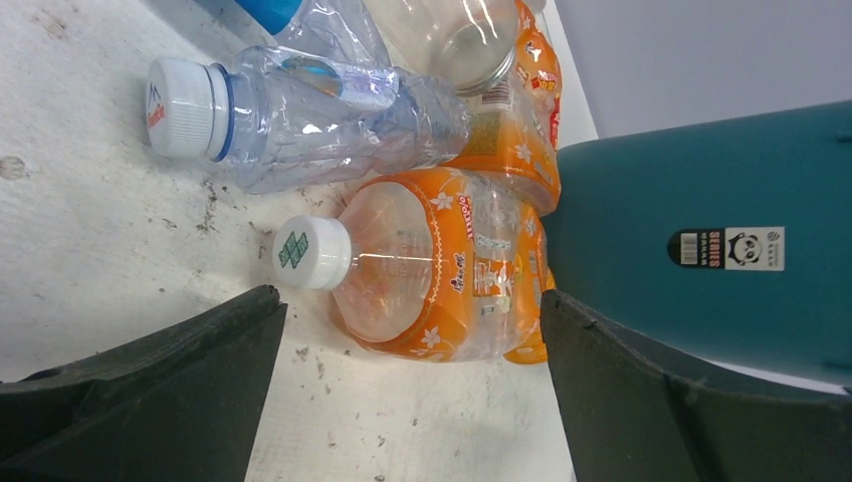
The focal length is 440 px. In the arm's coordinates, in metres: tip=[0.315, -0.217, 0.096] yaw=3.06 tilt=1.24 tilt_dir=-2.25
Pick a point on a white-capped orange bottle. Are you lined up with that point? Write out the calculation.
White-capped orange bottle: at (432, 266)
Where the gripper would land, going straight down: (323, 289)
Error right in the picture ≈ 0.042 m
Error up in the picture ≈ 0.008 m
Picture right, in the arm's axes = (cos(yaw), sin(yaw)) = (cos(3.06), sin(3.06)) = (-0.997, 0.082)
Picture up, in the arm's axes = (-sin(yaw), cos(yaw)) = (-0.082, -0.997)
Move = error right × picture right + error up × picture up = 0.042 × (-0.997, 0.082) + 0.008 × (-0.082, -0.997) = (-0.043, -0.005) m
Goal = tip + move = (0.315, -0.217) + (-0.043, -0.005) = (0.272, -0.222) m
Length of the move = √((-0.043)² + (-0.005)²) = 0.043 m
Lined up (within 0.02 m)? 0.043 ≥ 0.02, so no
